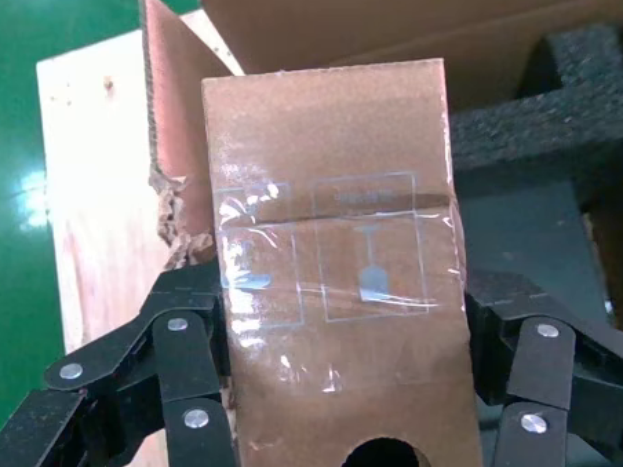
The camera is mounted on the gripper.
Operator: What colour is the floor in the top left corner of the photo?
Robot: Green
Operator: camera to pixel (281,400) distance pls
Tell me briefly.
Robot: The z-distance from the camera to pixel (281,400) is 13.4 centimeters.
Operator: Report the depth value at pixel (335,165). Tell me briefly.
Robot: Pixel (335,165) lies at roughly 13.6 centimeters from the camera.
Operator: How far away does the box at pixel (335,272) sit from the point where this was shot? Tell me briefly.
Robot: The box at pixel (335,272) sits 13.5 centimeters from the camera.
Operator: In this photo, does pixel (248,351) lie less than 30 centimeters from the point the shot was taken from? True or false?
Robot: True.
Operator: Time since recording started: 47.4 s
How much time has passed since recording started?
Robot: 47.4 s have passed since recording started.
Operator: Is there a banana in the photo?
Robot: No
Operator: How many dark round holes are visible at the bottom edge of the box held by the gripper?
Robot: One
